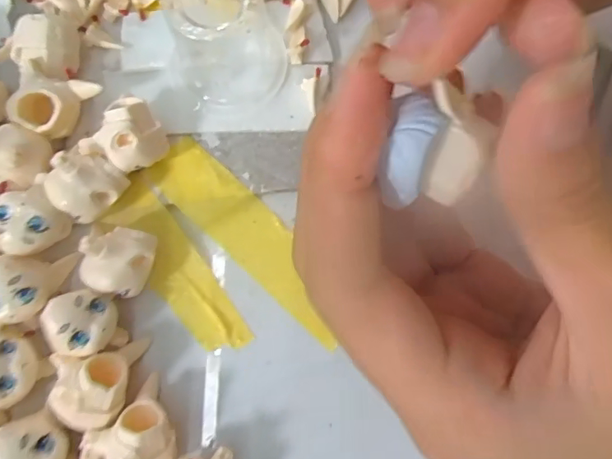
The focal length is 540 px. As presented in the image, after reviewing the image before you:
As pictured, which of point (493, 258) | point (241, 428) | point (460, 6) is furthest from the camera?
point (241, 428)

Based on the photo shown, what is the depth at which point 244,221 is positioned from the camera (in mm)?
171

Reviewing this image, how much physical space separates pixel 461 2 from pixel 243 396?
0.399ft

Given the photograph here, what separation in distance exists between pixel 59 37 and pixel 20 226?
0.06 metres

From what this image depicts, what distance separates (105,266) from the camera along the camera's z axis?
150 mm

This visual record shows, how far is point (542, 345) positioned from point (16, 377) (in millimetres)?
134

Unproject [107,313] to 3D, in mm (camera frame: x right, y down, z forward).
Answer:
(-56, 24, 153)

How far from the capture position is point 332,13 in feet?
0.61

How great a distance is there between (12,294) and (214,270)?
0.06 metres

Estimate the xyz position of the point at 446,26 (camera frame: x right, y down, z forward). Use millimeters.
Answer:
(23, -34, 89)

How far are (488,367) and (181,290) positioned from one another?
9.8cm

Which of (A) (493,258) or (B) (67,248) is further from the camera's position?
(B) (67,248)

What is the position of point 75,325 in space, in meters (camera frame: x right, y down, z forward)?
(-0.063, 0.026, 0.147)

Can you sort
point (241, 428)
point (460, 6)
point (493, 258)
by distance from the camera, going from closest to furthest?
point (460, 6), point (493, 258), point (241, 428)

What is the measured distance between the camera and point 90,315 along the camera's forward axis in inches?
5.88

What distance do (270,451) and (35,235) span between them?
9.2cm

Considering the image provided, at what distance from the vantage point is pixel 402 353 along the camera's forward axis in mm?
100

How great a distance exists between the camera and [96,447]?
0.480 ft

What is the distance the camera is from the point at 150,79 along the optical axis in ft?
0.58

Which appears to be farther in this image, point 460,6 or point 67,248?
point 67,248

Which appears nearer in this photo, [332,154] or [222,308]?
[332,154]

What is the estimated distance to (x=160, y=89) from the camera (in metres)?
0.18

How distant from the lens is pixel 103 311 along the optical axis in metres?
0.15
